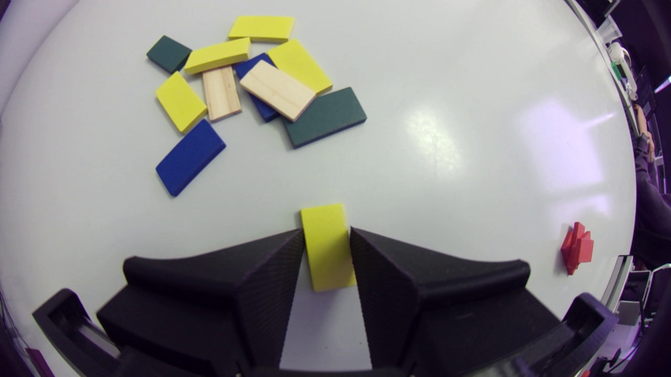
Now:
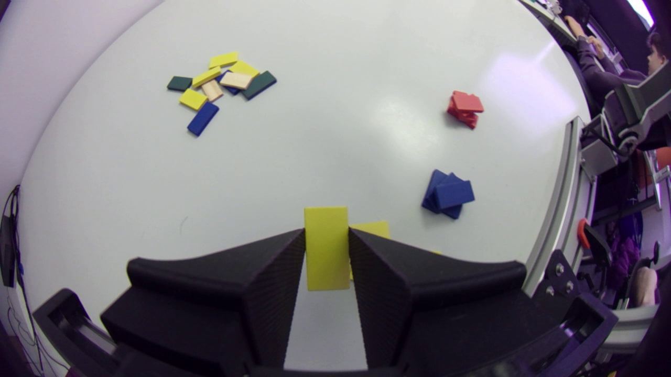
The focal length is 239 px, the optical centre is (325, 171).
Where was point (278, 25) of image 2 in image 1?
out of view
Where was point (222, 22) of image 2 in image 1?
out of view
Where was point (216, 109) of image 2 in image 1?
[219, 147]
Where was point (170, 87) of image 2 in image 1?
[150, 56]
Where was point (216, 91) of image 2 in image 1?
[229, 99]
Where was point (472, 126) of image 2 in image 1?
[569, 272]
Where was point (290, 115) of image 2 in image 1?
[377, 222]
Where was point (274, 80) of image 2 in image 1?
[362, 120]
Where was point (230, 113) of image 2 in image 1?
[248, 168]
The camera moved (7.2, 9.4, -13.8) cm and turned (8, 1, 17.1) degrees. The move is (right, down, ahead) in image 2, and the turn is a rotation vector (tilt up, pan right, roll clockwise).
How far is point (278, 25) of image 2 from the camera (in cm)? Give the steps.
Match in image 1: out of view, so can't triangulate
Depth ≈ 31.2 cm
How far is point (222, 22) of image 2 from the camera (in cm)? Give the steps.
Match in image 1: out of view, so can't triangulate
Depth ≈ 32.2 cm
